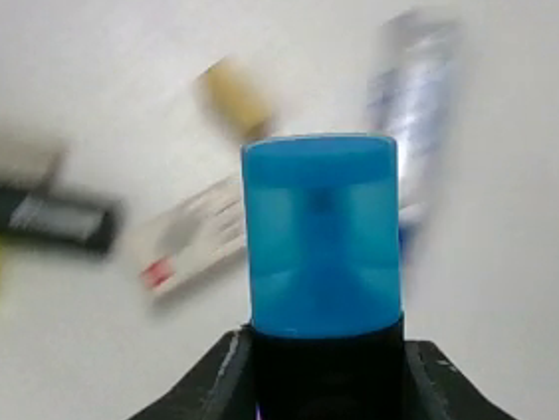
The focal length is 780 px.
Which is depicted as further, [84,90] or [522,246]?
[84,90]

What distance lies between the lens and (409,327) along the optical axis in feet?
1.050

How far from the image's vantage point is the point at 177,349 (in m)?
0.320

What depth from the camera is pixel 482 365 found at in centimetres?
31.5

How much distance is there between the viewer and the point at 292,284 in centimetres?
12.5

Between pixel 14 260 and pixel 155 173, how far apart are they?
0.068 metres

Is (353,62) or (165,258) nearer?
(165,258)

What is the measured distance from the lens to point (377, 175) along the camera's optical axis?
12.5cm

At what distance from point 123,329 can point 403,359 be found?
0.698 ft

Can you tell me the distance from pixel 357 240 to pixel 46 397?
0.229m

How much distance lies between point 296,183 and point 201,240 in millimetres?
196

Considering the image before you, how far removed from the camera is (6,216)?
0.322 metres

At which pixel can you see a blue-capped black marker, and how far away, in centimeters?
(326, 347), 12.5 centimeters

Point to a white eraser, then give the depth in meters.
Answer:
(191, 238), 0.316 meters

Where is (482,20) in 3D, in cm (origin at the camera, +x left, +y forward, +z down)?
(-9.3, 35.4, -8.6)

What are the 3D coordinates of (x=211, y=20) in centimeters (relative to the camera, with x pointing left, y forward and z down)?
(3.0, 35.6, -8.4)

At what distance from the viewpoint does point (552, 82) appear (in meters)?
0.346

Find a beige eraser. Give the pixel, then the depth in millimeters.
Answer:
(232,100), 325 millimeters

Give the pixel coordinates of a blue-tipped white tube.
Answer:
(415, 127)

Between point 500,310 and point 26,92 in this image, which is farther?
point 26,92

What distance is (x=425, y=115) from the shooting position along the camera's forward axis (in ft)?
1.125
